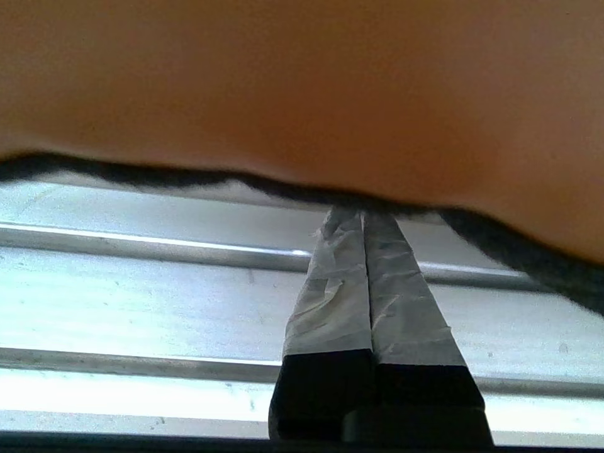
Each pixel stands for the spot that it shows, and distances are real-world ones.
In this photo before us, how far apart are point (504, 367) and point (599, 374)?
4.3 centimetres

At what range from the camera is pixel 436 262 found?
0.163 m

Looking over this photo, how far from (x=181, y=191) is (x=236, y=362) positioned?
0.067 meters

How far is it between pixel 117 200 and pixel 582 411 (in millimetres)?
203

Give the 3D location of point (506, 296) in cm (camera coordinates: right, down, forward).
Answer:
(8.5, 2.9, 16.5)

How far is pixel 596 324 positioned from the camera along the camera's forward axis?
0.548ft

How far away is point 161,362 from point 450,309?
0.113 m

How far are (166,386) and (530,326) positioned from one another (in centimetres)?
14.6

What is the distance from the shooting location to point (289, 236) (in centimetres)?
15.8

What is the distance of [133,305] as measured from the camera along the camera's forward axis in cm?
15.2

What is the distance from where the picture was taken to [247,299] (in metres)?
0.155

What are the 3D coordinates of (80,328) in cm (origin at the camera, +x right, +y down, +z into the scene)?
(-8.0, 3.7, 15.0)

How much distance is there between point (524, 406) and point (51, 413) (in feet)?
0.584

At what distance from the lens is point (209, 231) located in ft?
0.511

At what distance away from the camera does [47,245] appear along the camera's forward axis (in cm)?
15.2

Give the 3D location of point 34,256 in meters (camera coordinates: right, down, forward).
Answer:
(-0.096, 0.011, 0.151)

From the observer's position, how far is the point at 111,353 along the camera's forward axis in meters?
0.150

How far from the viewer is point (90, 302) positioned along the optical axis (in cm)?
15.1
